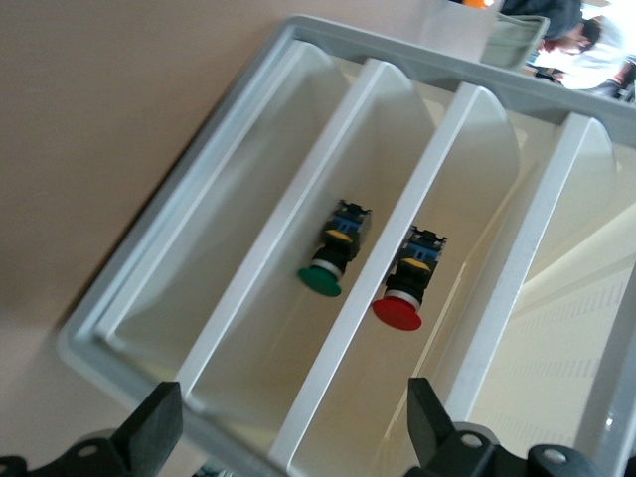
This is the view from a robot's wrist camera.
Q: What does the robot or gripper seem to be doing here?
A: It seems to be sorting or picking up parts from a divided tray.
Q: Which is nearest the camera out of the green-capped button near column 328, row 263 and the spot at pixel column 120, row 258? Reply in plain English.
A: Should be the spot at pixel column 120, row 258.
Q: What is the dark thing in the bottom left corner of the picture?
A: It looks like one of the black fingers of the gripper.
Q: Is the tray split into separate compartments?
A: Yes, upright dividers split it into several long compartments.
